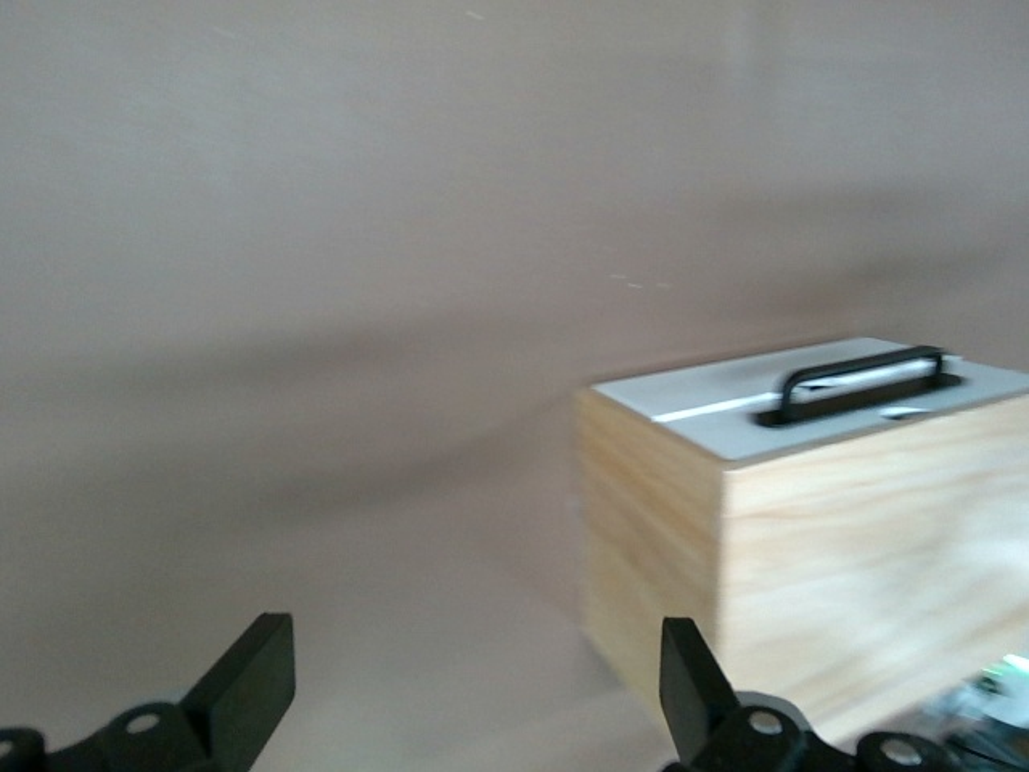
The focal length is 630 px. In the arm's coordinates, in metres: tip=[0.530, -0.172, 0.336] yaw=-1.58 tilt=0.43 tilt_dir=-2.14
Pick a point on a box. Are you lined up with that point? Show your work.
Box: at (841, 546)
Where the gripper would land: (342, 355)
Gap right in the image ≈ 0.288 m
Gap up in the image ≈ -0.118 m
Image right, in the arm's axes = (cos(yaw), sin(yaw)) = (cos(-1.58), sin(-1.58)) = (-0.009, -1.000)
Image up, in the arm's axes = (-sin(yaw), cos(yaw)) = (1.000, -0.009)
Move = gap right × image right + gap up × image up = 0.288 × (-0.009, -1.000) + (-0.118) × (1.000, -0.009) = (-0.121, -0.287) m
New position = tip + move = (0.530, -0.172) + (-0.121, -0.287) = (0.409, -0.459) m
Length of the move = √((-0.121)² + (-0.287)²) = 0.311 m
Lined up (within 0.02 m)? 0.311 ≥ 0.02, so no
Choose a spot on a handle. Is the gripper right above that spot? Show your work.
Handle: at (920, 353)
Where the gripper would land: (342, 355)
Gap right in the image ≈ 0.398 m
Gap up in the image ≈ -0.009 m
Image right, in the arm's axes = (cos(yaw), sin(yaw)) = (cos(-1.58), sin(-1.58)) = (-0.009, -1.000)
Image up, in the arm's axes = (-sin(yaw), cos(yaw)) = (1.000, -0.009)
Move = gap right × image right + gap up × image up = 0.398 × (-0.009, -1.000) + (-0.009) × (1.000, -0.009) = (-0.013, -0.398) m
New position = tip + move = (0.530, -0.172) + (-0.013, -0.398) = (0.517, -0.570) m
Length of the move = √((-0.013)² + (-0.398)²) = 0.398 m
Lined up (within 0.02 m)? 0.398 ≥ 0.02, so no
